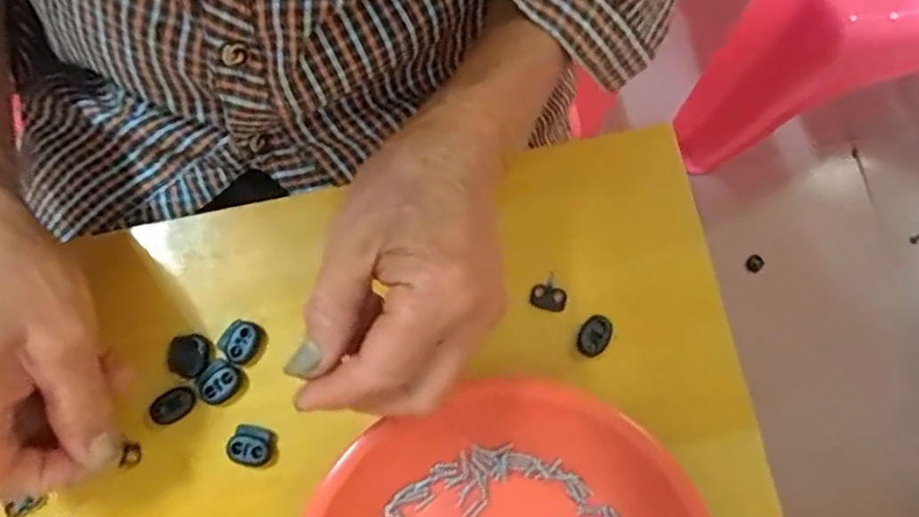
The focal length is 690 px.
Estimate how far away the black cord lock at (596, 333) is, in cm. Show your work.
Endpoints: (594, 314), (594, 357)
Actual span ≈ 2.2 cm
Span in pixels = 357 - 314 = 43 px
Distance from the camera = focal length * actual span / span in pixels = 690 * 2.2 / 43 = 35.3 cm
